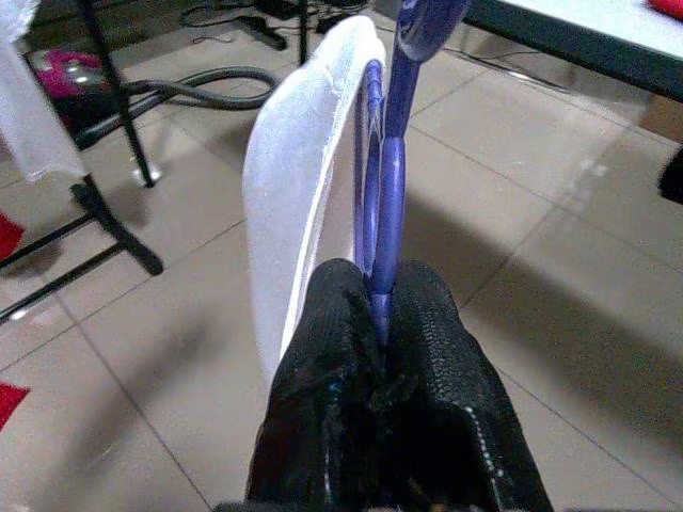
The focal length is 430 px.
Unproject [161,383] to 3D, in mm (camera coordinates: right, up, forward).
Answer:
(-342, -245, 838)

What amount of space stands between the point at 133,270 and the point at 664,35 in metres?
1.015

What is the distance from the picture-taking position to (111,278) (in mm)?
983

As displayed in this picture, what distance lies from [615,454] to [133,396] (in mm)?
925

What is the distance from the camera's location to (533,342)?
3.120ft

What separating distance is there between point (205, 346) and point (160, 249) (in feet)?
0.990

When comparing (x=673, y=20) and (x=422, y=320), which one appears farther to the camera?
(x=673, y=20)

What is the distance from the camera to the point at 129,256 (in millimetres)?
1031

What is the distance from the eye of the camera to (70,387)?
0.827 m

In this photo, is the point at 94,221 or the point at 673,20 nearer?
the point at 673,20

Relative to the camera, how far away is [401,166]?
0.079m

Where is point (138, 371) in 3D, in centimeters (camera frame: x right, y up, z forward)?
(-39.3, -22.6, 84.9)

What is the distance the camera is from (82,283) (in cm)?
97.2

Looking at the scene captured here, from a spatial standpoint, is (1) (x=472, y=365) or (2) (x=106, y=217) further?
(2) (x=106, y=217)

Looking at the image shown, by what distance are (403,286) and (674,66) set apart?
0.864ft

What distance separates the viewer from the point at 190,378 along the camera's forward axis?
2.773 feet

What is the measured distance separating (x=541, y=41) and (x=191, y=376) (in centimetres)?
80.1

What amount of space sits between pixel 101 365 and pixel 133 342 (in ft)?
0.226

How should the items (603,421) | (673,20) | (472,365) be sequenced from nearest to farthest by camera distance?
1. (472,365)
2. (673,20)
3. (603,421)

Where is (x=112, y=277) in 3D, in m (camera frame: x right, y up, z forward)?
(-0.515, -0.048, 0.985)

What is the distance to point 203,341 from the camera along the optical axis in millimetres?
891

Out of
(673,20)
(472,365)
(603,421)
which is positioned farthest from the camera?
(603,421)

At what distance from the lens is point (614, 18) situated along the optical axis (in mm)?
267
